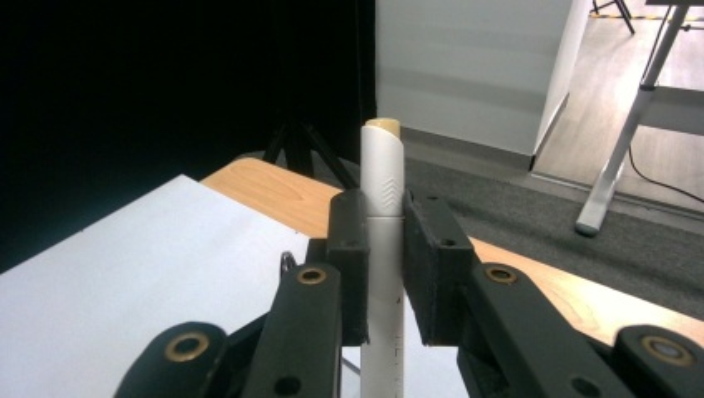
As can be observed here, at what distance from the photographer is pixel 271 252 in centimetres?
33.7

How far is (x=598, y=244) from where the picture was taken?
118.2 centimetres

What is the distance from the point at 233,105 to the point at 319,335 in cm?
121.0

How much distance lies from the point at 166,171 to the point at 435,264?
1085 mm

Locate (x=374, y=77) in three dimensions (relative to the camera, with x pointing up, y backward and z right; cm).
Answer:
(57.1, -169.9, 10.9)

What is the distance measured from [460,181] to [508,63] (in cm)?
48.9

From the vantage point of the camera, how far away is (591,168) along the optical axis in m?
1.530

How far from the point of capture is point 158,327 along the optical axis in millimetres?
278

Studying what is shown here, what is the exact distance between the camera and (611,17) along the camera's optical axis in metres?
3.512

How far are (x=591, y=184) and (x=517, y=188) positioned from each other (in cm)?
29.8

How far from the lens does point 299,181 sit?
468mm

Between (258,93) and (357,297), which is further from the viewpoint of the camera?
(258,93)

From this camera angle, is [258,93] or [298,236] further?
[258,93]

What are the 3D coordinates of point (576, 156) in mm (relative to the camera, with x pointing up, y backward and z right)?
(187, -1614, 1015)

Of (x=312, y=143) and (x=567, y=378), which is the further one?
(x=312, y=143)

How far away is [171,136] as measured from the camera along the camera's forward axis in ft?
3.265

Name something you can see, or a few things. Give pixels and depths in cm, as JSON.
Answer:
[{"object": "white marker", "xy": [382, 206], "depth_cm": 9.9}]

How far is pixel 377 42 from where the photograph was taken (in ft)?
5.416
